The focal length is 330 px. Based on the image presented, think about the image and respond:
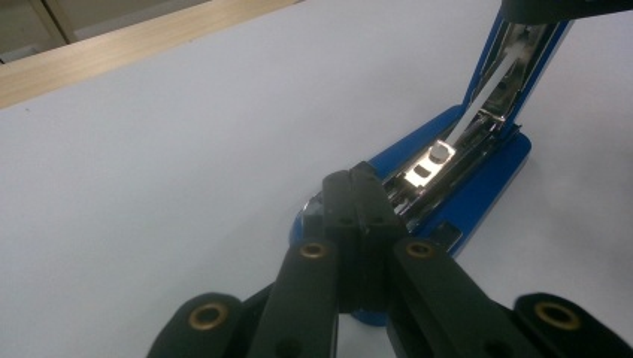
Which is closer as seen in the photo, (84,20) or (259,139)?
(259,139)

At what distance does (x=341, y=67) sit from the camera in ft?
0.745

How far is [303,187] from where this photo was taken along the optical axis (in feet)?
0.524

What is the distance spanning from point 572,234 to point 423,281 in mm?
128

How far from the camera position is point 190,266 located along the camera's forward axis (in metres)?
0.131

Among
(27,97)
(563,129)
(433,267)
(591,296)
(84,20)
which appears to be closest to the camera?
(433,267)

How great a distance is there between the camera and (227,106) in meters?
0.196

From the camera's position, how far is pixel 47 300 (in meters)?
0.121

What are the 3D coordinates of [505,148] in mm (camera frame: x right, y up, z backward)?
(95, 16, -163)

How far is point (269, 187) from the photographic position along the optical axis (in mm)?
159

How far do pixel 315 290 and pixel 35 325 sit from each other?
0.388 feet

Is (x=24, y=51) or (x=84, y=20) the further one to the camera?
(x=84, y=20)

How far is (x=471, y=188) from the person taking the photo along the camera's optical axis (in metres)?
0.147

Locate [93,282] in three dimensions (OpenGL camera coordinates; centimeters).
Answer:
(-8.7, -4.0, -12.6)

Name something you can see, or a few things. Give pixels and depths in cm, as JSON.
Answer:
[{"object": "glossy blue stapler", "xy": [479, 185], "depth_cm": 14.9}]

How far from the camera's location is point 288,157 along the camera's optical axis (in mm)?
171

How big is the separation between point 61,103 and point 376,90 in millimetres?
193

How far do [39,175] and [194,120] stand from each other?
0.079m
